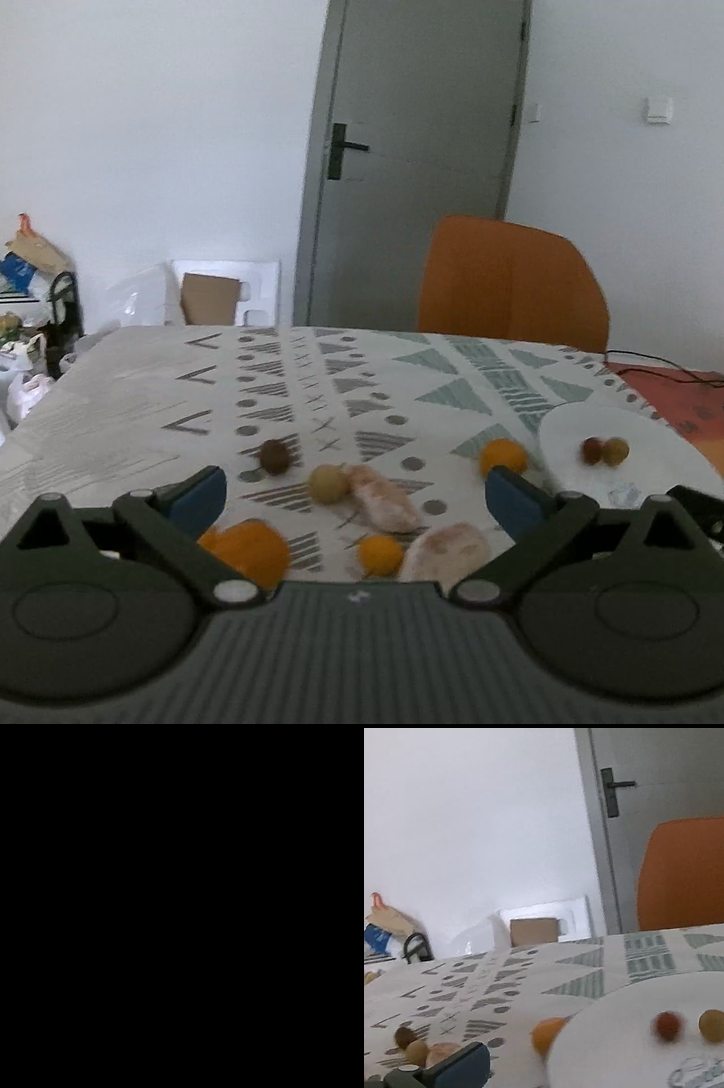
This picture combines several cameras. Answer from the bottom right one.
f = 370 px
d_depth(pixel x=592, y=964, the yellow-green fruit at x=714, y=1024):
0.218 metres
the red fruit at x=667, y=1025 camera range:
0.269 metres
pixel x=407, y=779 depth estimate:
1.872 metres
nearest pick (pixel x=508, y=780, pixel x=502, y=1057):
pixel x=502, y=1057
farther of pixel x=502, y=816 and pixel x=619, y=1003:
pixel x=502, y=816
lens-to-pixel x=383, y=889 distance:
2.069 metres
